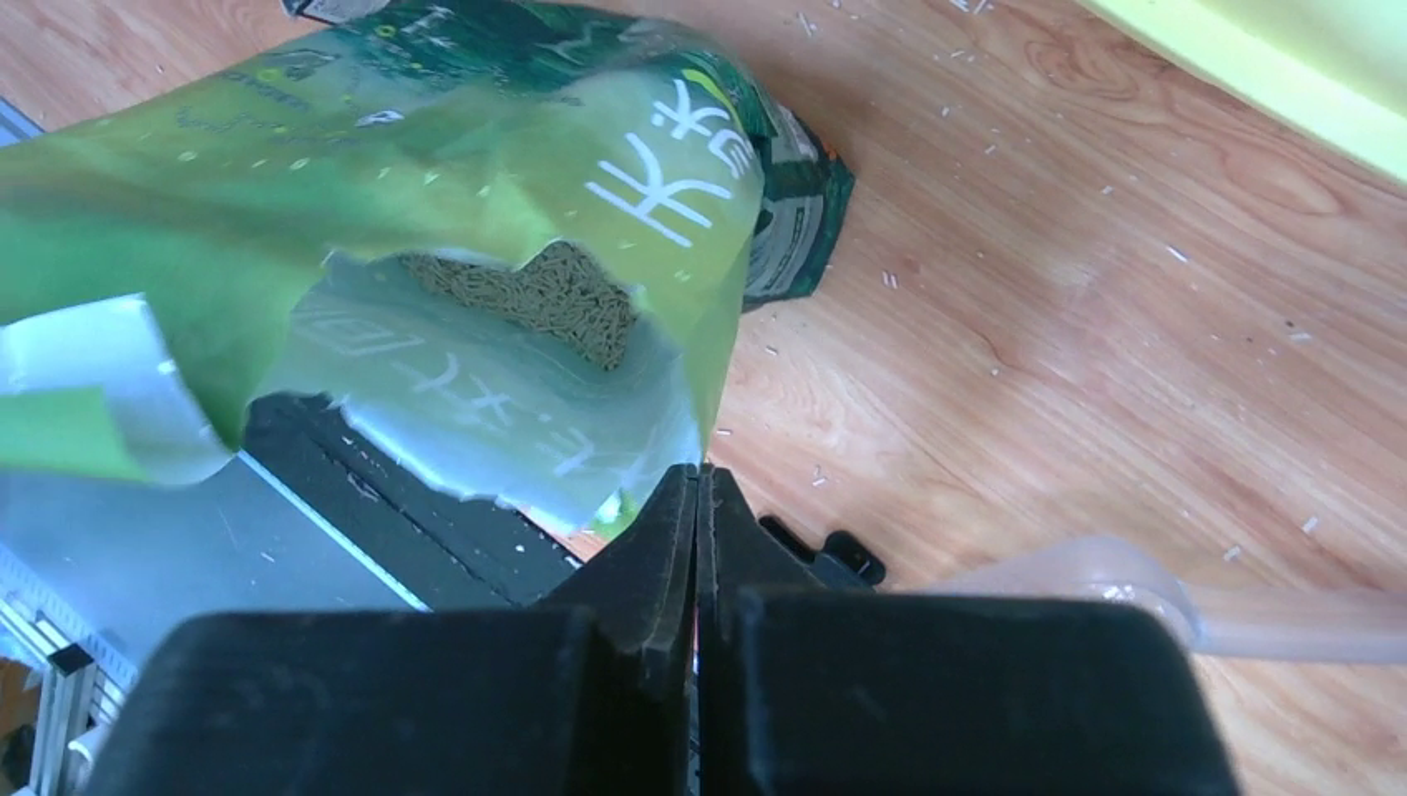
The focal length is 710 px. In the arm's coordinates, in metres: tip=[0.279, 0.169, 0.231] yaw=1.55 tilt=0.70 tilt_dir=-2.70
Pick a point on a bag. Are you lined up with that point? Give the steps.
Bag: pixel (415, 181)
Spot straight below the gripper: (846, 321)
Error right in the picture ≈ -0.051 m
Error up in the picture ≈ 0.061 m
Picture right, in the arm's axes = (cos(yaw), sin(yaw)) = (cos(1.55), sin(1.55)) = (0.021, 1.000)
Picture up, in the arm's axes = (-sin(yaw), cos(yaw)) = (-1.000, 0.021)
Move = error right × picture right + error up × picture up = -0.051 × (0.021, 1.000) + 0.061 × (-1.000, 0.021) = (-0.062, -0.050) m
New position = tip + move = (0.279, 0.169) + (-0.062, -0.050) = (0.217, 0.119) m
Length of the move = √((-0.062)² + (-0.050)²) = 0.080 m
Lined up (within 0.02 m)? 0.080 ≥ 0.02, so no
